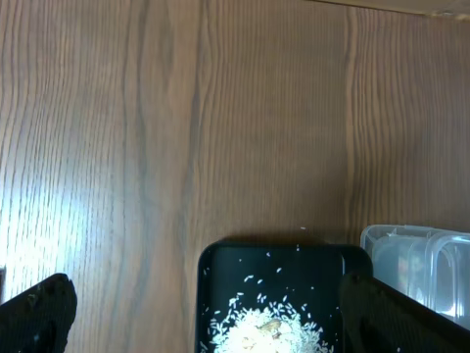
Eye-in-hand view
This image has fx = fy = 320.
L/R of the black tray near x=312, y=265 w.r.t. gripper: Right
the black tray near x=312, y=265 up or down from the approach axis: Down
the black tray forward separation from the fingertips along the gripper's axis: 21.6 centimetres
